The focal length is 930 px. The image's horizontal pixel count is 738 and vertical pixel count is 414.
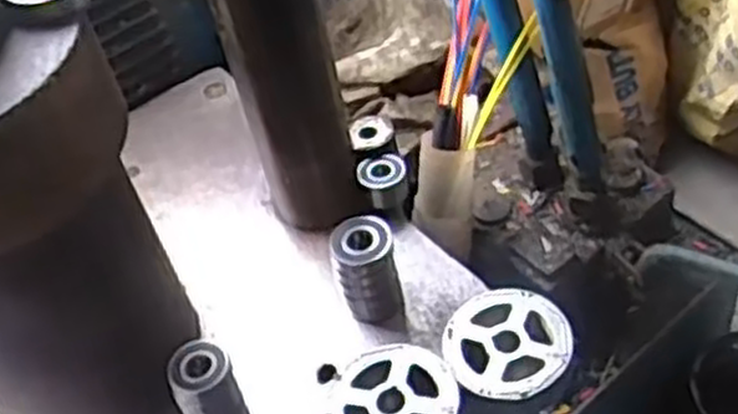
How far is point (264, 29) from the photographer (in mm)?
566

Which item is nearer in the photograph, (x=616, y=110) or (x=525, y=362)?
(x=525, y=362)

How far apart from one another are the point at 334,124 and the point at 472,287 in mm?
145

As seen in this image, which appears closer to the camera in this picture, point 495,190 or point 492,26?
point 492,26

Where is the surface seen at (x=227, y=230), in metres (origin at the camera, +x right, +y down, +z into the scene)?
(-0.103, 0.017, 0.703)

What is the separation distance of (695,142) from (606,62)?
8.03 inches

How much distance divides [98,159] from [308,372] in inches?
8.11

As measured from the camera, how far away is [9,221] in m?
0.45

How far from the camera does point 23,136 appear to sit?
425 mm

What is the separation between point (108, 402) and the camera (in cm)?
57.4

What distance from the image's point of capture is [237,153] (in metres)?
0.76

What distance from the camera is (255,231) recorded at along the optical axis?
2.299 ft

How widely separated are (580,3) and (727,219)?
386 millimetres

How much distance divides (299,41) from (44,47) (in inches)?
7.13

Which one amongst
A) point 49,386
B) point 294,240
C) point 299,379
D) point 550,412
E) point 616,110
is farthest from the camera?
point 616,110

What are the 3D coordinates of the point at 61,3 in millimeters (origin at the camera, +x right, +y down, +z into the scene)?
(-143, -96, 455)

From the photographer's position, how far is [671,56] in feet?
4.09

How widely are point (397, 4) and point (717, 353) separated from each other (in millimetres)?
481

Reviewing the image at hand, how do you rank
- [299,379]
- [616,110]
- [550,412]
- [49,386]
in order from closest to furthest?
1. [49,386]
2. [299,379]
3. [550,412]
4. [616,110]

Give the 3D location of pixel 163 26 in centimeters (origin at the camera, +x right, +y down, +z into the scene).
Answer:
(-19.8, -17.6, 93.7)

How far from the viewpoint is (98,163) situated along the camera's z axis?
482 mm

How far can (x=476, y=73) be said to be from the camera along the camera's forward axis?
2.379 ft

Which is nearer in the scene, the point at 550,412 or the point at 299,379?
the point at 299,379
